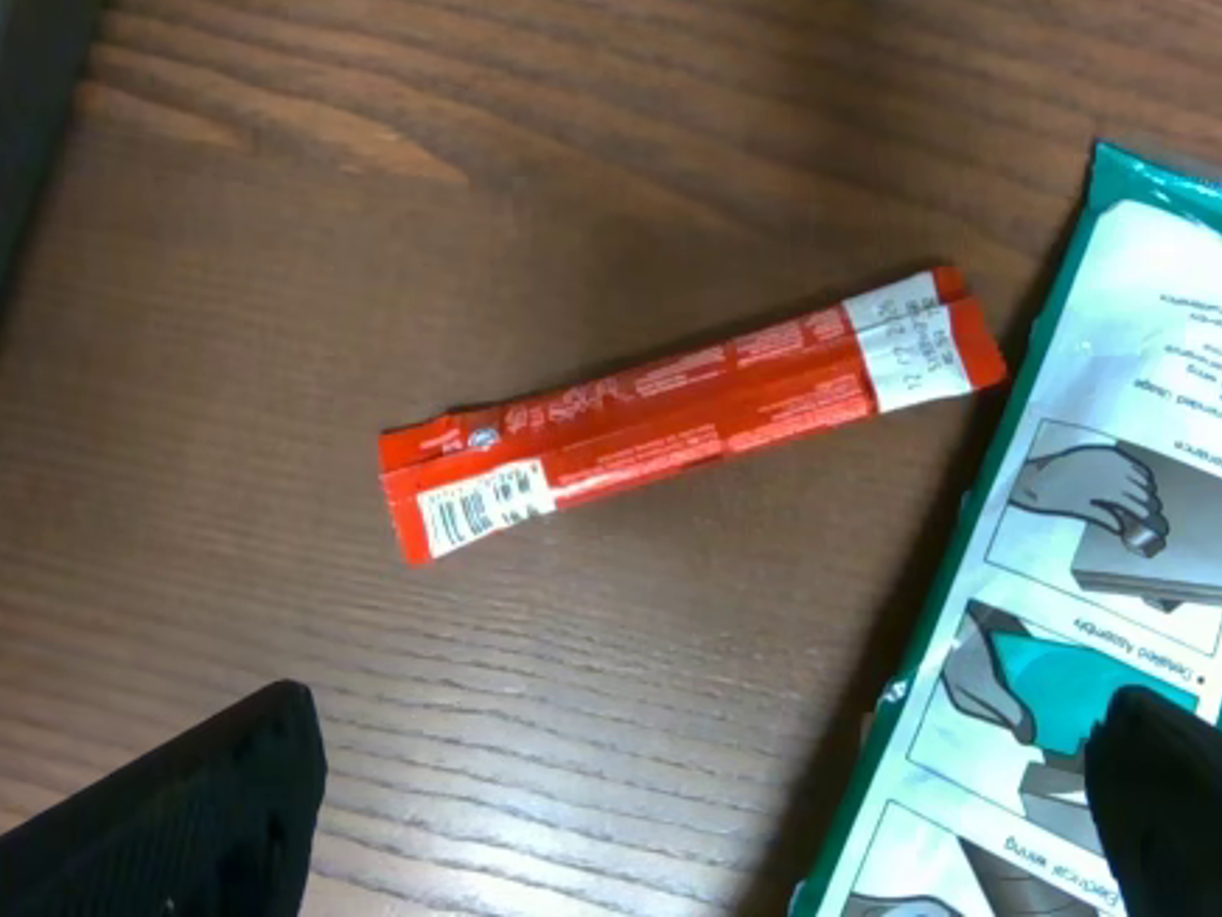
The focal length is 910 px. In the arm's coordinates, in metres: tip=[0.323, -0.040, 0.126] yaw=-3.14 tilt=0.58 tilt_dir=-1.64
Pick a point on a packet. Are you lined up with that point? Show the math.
Packet: at (489, 466)
Spot straight below the gripper: (666, 610)
Offset right in the image ≈ -0.044 m
Offset up in the image ≈ 0.035 m
Image right, in the arm's axes = (cos(yaw), sin(yaw)) = (cos(-3.14), sin(-3.14)) = (-1.000, -0.002)
Image up, in the arm's axes = (-sin(yaw), cos(yaw)) = (0.002, -1.000)
Move = offset right · image right + offset up · image up = -0.044 · (-1.000, -0.002) + 0.035 · (0.002, -1.000) = (0.044, -0.035) m
Target = tip + move = (0.323, -0.040) + (0.044, -0.035) = (0.367, -0.075) m
Length of the move = √(0.044² + (-0.035)²) = 0.056 m
Lined up (within 0.02 m)? 0.056 ≥ 0.02, so no
